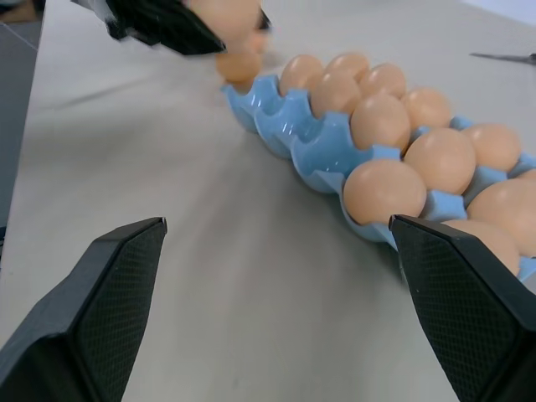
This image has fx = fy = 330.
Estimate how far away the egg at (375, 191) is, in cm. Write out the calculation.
Real size ≈ 4.3 cm
Edges: (343, 193), (425, 190)
Size in pixels = sqrt((425 - 343)^2 + (193 - 190)^2) = 82 px
Depth = focal length * real size / size in pixels = 330 * 4.3 / 82 = 17.3 cm
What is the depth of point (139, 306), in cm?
7.9
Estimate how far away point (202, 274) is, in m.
0.184
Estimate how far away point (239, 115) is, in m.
0.275
